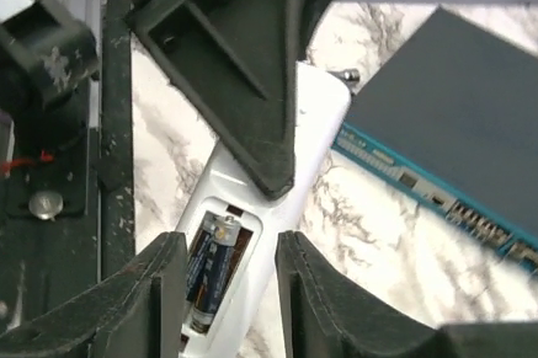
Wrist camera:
How far must the jaws travel forward to reach the level of the dark blue battery at (x=219, y=252) (centimetres)? A rough figure will do. Tell me briefly.
About 2 centimetres.

How far must the jaws travel forward to reach the level of the white remote control at (x=230, y=225) (centimetres)? A rough figure will do. Tell me briefly.
About 3 centimetres.

